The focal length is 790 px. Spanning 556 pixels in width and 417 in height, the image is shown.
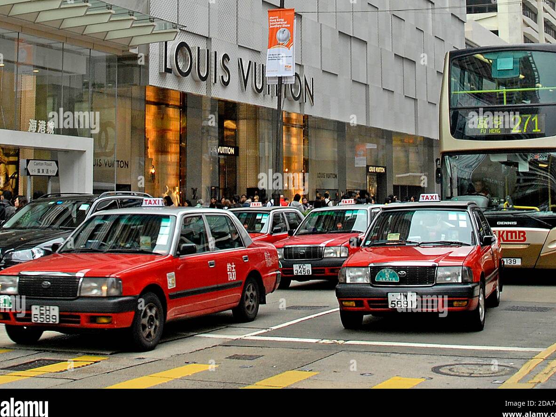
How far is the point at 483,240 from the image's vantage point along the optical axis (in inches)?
434

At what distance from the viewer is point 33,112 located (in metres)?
23.7

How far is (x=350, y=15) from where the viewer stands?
135 feet

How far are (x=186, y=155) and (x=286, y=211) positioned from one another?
39.2 ft

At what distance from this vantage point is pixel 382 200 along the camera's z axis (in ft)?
156

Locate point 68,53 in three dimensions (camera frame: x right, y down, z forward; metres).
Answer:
(-6.64, -4.90, 25.11)

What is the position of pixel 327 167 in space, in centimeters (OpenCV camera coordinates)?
(258, -212, 4107)

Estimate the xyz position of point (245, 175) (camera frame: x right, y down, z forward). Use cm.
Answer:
(-141, -144, 3406)

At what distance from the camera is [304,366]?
8.09 m

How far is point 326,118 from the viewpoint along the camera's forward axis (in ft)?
126

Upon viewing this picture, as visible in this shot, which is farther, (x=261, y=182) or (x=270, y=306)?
(x=261, y=182)

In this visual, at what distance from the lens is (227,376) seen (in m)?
7.63

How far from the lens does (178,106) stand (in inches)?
1181

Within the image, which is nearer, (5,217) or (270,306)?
(270,306)

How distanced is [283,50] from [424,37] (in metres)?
28.8

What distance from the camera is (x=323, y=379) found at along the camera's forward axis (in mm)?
7437

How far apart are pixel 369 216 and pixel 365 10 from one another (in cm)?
2822

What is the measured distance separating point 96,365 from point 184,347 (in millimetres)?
1423
